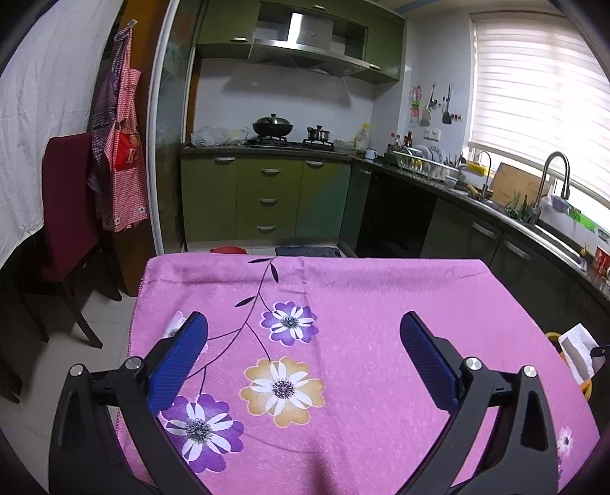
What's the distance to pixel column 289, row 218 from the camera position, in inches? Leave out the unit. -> 70.5
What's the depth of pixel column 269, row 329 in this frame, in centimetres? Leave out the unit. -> 24.3
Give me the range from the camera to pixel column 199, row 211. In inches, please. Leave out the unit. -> 61.2
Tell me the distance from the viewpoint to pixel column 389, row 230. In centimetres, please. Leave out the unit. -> 136.7
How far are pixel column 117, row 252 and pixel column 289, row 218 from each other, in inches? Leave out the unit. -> 48.8
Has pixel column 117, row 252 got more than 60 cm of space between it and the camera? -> Yes.
